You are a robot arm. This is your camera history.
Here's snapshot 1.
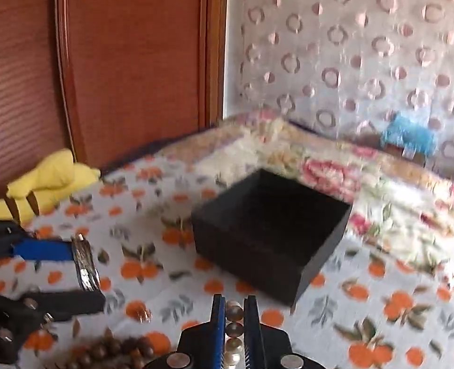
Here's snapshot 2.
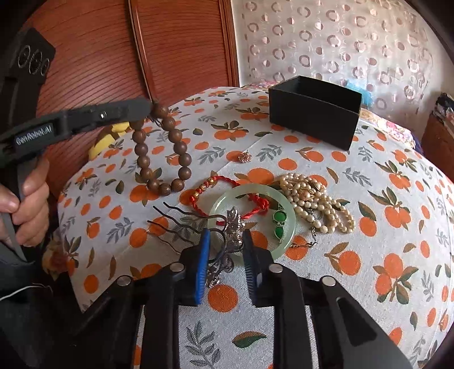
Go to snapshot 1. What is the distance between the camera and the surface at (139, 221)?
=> 36.7 centimetres
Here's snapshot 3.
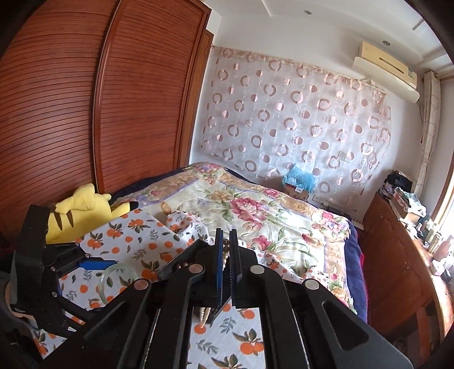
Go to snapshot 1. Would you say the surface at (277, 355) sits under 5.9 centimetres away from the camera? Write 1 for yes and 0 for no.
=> 0
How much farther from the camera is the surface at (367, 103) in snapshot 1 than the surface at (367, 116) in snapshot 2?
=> 96.5 centimetres
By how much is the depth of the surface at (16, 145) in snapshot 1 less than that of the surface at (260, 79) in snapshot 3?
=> 96.4 centimetres
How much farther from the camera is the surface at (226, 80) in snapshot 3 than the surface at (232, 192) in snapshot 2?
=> 169.5 centimetres
